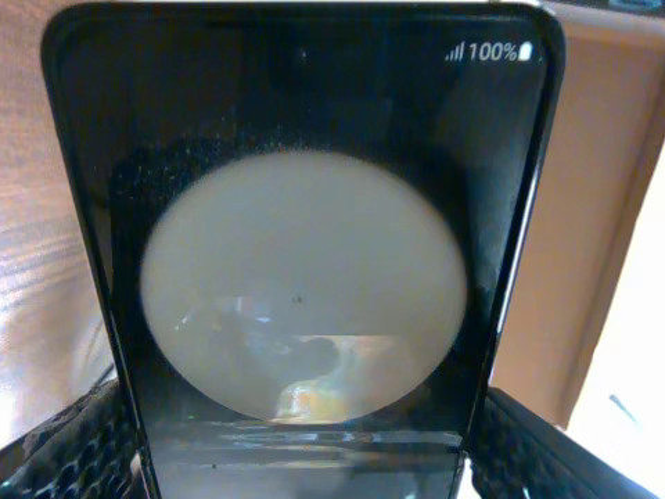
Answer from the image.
Judging by depth only, is the spot at (316, 268) nearer to the viewer than the spot at (9, 47)? Reply YES or NO. -> YES
